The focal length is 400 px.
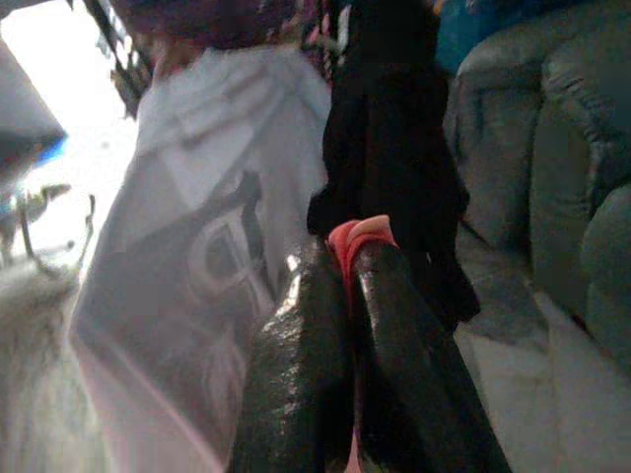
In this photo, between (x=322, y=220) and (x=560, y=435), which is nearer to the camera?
(x=322, y=220)

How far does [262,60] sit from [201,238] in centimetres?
19.3

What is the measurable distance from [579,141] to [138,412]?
66.9 centimetres

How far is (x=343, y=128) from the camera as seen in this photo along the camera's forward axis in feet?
0.99

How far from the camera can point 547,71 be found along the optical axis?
66.2 centimetres

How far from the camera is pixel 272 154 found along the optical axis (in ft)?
1.32

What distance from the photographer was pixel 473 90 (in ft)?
2.71

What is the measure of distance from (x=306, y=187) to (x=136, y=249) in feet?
0.66

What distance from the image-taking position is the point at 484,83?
0.80 meters

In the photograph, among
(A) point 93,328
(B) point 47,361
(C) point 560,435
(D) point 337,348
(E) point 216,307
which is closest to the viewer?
(D) point 337,348

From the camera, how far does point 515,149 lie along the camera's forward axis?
0.81m

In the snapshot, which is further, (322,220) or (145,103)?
(322,220)

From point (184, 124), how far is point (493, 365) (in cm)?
78.6

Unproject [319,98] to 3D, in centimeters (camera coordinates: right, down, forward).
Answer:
(0.3, -16.2, 45.9)

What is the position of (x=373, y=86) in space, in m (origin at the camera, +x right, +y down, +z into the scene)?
(0.040, -0.109, 0.284)

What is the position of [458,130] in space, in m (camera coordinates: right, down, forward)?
(0.320, -0.246, 0.900)

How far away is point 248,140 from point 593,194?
1.755ft

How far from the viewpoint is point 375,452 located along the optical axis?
0.208 ft

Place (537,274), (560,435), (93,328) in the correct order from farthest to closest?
(537,274)
(560,435)
(93,328)

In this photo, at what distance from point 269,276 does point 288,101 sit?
0.19 metres

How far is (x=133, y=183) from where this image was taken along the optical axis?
0.900ft

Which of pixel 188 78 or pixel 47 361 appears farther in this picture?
pixel 47 361

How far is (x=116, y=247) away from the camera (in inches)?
10.51
